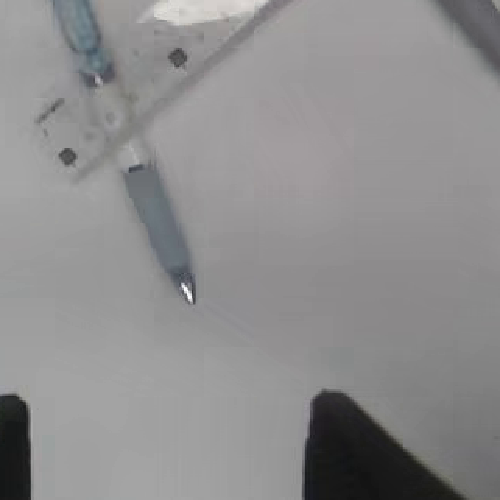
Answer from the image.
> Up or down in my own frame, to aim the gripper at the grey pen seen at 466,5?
The gripper should go up.
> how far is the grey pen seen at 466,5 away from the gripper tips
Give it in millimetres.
That's about 201 mm.
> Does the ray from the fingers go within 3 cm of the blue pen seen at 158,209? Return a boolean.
true
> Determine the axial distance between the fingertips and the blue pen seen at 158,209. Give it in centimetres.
Still 15.7 cm.
